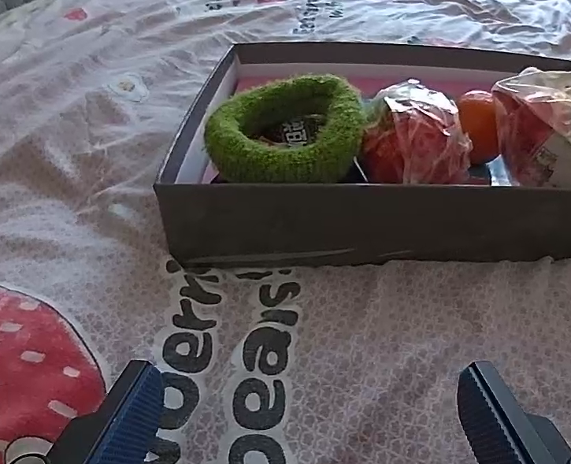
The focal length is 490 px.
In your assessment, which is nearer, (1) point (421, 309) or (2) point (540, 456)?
(2) point (540, 456)

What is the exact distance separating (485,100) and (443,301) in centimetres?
12.4

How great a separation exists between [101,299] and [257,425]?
0.253 feet

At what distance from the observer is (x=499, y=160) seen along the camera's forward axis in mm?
254

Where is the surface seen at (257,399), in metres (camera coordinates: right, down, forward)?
(-0.009, 0.051, 0.142)

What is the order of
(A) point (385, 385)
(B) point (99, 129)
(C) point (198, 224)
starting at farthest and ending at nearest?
(B) point (99, 129) > (C) point (198, 224) > (A) point (385, 385)

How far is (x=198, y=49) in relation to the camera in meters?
0.421

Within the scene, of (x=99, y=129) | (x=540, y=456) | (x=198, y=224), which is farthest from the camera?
(x=99, y=129)

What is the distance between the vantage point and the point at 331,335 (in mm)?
161

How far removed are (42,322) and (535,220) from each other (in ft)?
0.643

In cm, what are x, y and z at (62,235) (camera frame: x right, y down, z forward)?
(-10.3, 0.2, 20.9)

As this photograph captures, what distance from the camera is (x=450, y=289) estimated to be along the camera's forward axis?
179mm

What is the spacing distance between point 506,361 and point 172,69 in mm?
334

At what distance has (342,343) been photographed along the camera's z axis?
158 mm

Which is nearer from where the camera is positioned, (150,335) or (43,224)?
(150,335)

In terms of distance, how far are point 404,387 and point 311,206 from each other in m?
0.076

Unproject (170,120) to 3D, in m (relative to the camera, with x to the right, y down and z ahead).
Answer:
(-0.076, -0.073, 0.309)

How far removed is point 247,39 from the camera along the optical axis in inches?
18.11

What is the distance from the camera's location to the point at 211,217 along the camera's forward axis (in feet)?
0.622

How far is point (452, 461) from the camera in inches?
4.87

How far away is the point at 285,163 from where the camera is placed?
7.11 inches

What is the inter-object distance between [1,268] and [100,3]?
0.543 meters

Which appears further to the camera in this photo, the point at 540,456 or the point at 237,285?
the point at 237,285
